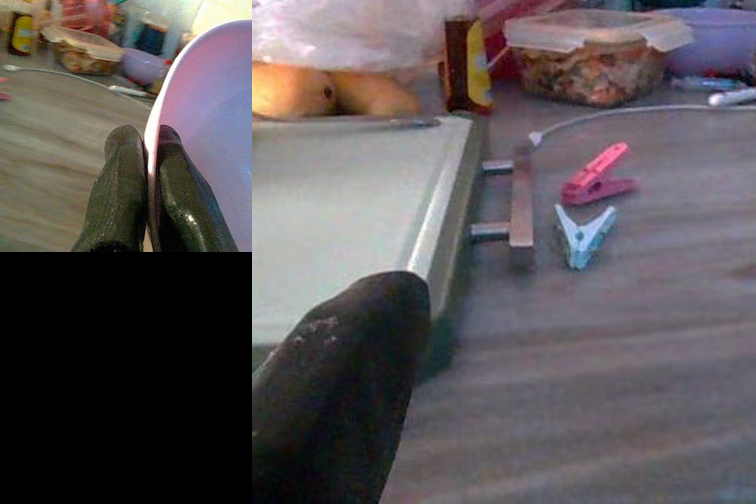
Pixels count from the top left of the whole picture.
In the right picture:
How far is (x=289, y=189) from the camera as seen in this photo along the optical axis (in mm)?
301

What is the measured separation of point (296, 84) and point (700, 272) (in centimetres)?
32.1

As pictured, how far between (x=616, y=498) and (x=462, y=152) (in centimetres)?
23.8

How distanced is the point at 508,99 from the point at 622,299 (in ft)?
1.082

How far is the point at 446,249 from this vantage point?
233mm

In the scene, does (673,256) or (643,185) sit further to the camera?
(643,185)

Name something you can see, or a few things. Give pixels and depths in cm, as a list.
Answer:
- table [700,340]: 20.1 cm

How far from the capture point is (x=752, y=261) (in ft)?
0.810

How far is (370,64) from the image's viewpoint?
0.417m

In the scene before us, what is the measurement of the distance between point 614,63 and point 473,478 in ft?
1.309

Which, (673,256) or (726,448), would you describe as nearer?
(726,448)

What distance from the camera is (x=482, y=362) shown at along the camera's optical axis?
0.199 m

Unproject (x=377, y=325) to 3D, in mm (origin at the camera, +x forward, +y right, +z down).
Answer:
(82, -18, 11)

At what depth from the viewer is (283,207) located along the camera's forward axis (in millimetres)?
278

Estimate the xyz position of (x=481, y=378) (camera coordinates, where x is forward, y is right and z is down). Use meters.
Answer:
(0.192, -0.008, 0.043)

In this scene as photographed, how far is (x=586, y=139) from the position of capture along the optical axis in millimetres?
411

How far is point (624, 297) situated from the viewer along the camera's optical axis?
22.8 cm
